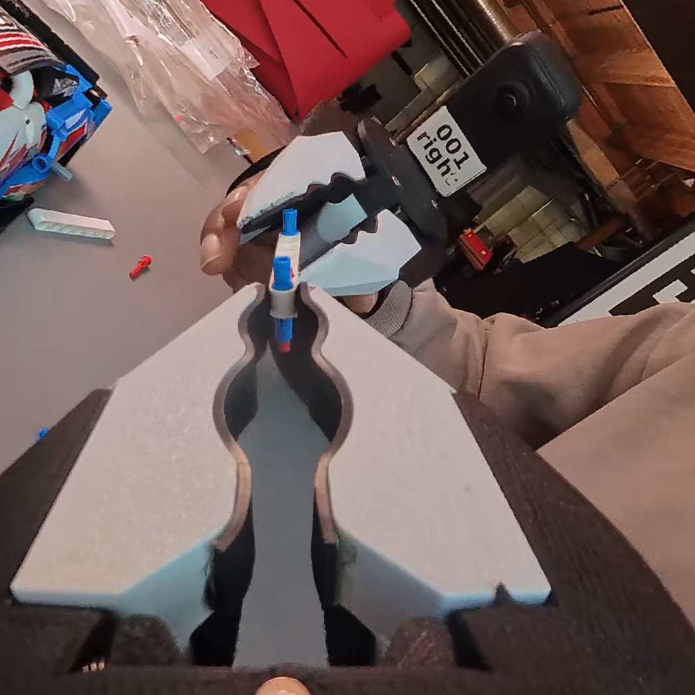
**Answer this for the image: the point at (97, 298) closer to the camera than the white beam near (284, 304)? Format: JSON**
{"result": false}

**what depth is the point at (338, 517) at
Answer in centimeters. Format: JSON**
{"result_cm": 7.4}

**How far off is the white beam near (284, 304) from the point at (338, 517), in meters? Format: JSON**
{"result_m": 0.074}

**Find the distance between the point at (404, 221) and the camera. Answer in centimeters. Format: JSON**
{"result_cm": 26.8}

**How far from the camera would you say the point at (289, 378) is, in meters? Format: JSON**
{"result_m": 0.372}

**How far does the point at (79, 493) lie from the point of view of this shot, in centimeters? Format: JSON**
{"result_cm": 7.2}

